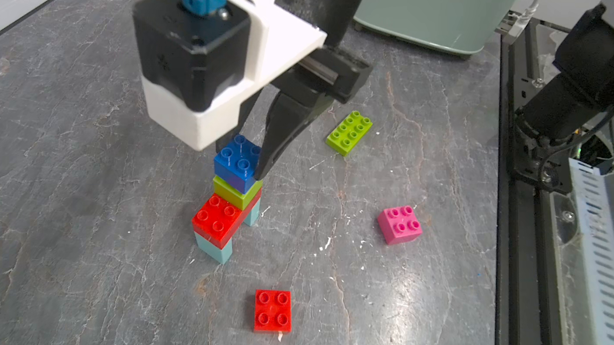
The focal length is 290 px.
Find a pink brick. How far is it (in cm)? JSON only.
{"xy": [400, 226], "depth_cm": 30.4}
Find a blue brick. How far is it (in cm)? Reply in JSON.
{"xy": [237, 160], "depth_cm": 22.6}
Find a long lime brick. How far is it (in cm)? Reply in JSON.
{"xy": [356, 124], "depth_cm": 38.3}
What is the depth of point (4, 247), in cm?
28.0
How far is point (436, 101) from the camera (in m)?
0.432
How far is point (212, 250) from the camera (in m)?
0.279
